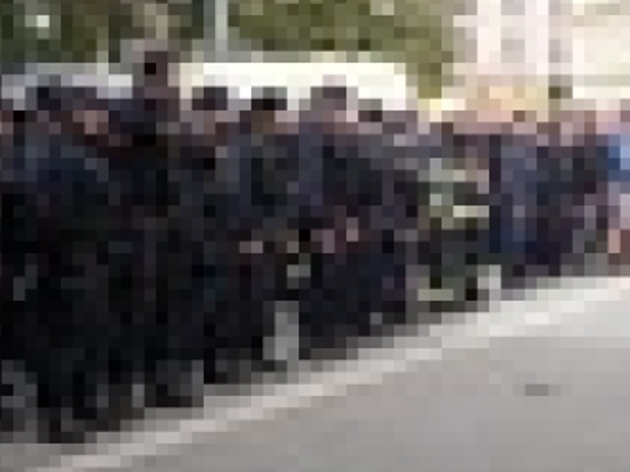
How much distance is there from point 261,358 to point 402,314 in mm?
3376

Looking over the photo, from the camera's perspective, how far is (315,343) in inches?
641

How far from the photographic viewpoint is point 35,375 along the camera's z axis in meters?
11.9

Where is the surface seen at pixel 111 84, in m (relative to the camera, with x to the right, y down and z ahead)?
(-1.13, -0.84, 14.06)

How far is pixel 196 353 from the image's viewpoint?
14.0 metres

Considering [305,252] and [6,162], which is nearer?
[6,162]

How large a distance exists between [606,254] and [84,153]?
14057 mm

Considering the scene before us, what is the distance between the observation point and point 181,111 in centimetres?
1292

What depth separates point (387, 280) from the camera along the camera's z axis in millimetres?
17633

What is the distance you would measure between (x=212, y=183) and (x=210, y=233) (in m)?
0.28

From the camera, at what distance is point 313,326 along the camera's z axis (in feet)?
52.8

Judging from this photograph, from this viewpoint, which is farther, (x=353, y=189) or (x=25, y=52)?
(x=25, y=52)

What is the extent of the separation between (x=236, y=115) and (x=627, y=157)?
458 inches

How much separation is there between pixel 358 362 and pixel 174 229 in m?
3.18

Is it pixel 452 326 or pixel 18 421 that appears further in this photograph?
pixel 452 326

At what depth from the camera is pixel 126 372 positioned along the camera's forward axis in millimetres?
12841

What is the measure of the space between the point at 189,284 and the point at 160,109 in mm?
1235

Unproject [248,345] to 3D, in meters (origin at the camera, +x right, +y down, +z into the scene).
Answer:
(-0.39, 0.64, 14.78)

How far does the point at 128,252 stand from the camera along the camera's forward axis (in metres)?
12.5

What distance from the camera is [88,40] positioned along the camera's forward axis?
4054 centimetres

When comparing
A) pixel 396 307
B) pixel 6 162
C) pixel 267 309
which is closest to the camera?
pixel 6 162

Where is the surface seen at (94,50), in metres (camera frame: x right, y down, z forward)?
(-3.57, -3.00, 40.89)

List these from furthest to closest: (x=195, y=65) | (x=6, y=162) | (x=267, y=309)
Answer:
(x=195, y=65), (x=267, y=309), (x=6, y=162)
